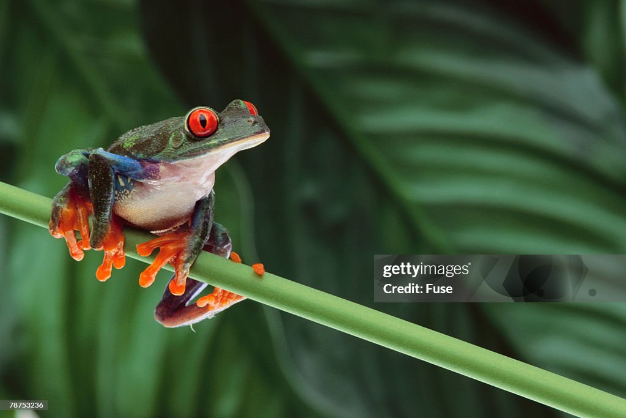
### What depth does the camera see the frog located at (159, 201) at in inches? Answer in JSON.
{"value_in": 7.3}

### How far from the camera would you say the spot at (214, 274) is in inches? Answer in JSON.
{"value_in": 6.3}

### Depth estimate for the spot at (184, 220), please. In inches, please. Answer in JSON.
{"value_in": 7.5}

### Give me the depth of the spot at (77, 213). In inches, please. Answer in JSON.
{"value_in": 7.2}

